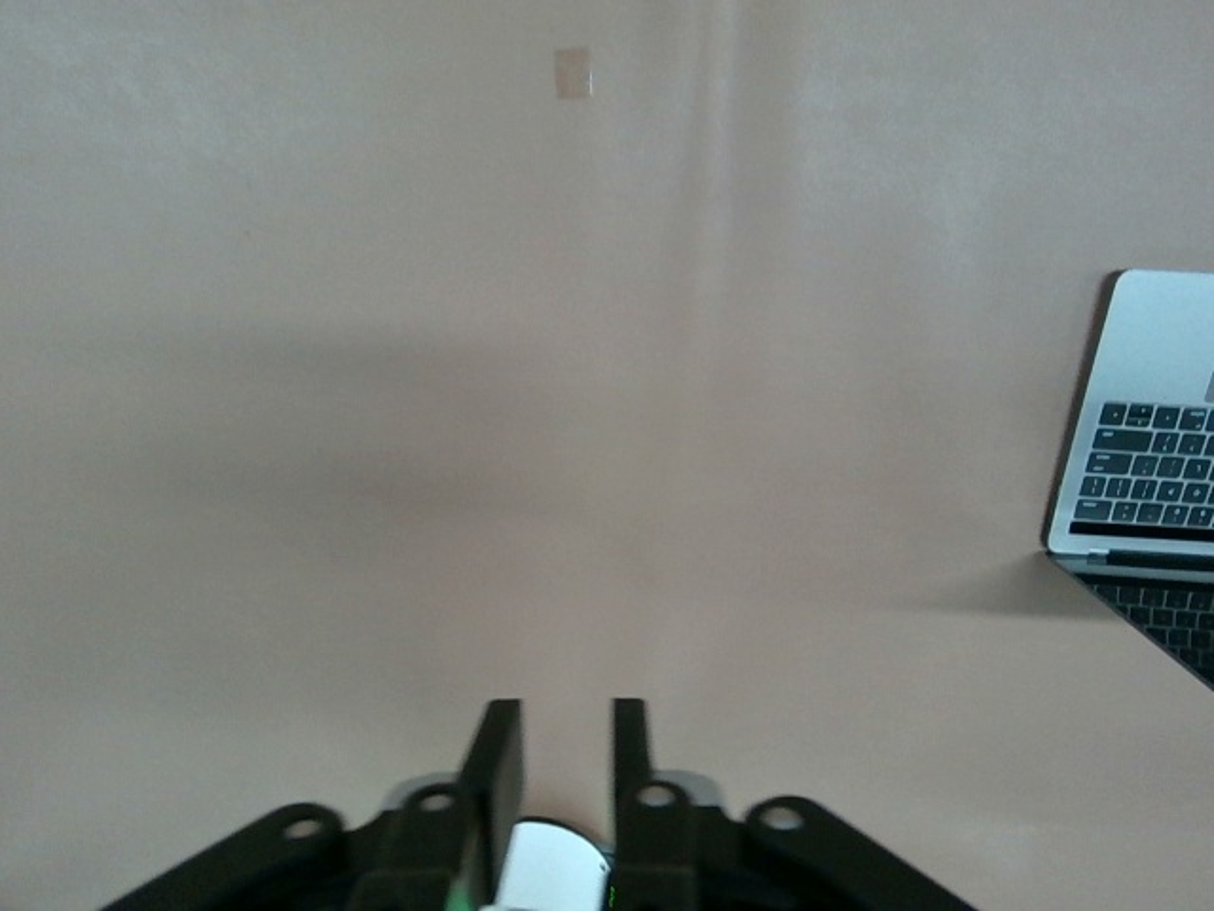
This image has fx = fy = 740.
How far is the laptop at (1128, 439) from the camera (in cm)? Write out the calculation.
Physical size ~ 23.3 cm
Endpoints: (1128, 270), (1128, 619)
Size in the image = 619 - 270 = 349 px
Distance from the camera = focal length * physical size / size in the image = 740 * 23.3 / 349 = 49.4 cm
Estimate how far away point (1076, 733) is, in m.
0.61
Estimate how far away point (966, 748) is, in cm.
62.1
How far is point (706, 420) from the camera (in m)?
0.54
